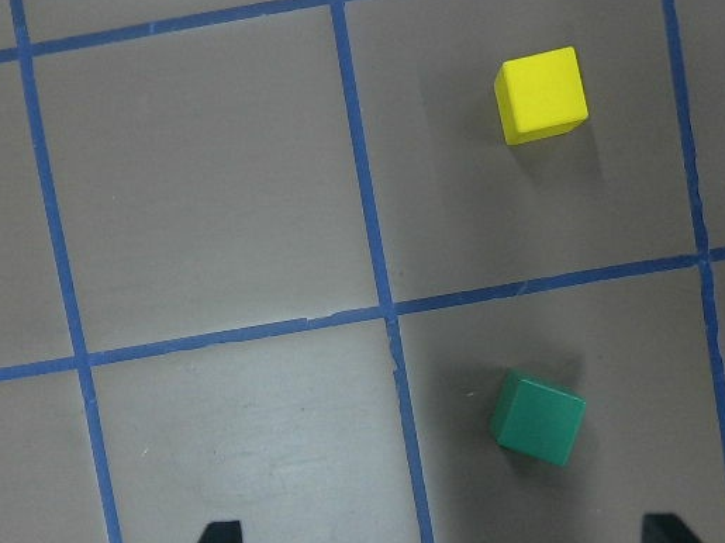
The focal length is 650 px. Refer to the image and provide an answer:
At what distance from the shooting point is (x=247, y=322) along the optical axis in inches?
19.75

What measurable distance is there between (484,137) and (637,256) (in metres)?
0.15

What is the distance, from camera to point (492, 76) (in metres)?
0.49

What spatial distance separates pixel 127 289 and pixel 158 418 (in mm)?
102

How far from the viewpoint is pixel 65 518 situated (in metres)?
0.51

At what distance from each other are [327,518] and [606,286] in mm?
278

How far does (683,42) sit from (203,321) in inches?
16.42

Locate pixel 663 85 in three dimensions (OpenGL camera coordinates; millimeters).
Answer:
(225, 139, -485)

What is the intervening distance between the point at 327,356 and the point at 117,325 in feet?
0.53

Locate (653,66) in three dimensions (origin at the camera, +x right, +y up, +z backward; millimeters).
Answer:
(217, 153, -485)

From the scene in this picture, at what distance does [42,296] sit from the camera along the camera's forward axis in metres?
0.51

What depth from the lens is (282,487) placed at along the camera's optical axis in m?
0.50

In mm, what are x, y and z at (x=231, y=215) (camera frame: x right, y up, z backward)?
(-99, 42, -502)

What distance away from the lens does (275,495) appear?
0.50 meters

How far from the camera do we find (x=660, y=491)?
487 mm

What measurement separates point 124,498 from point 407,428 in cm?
22.7

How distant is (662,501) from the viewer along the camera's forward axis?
48.7 cm

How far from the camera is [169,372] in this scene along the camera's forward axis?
1.656 feet
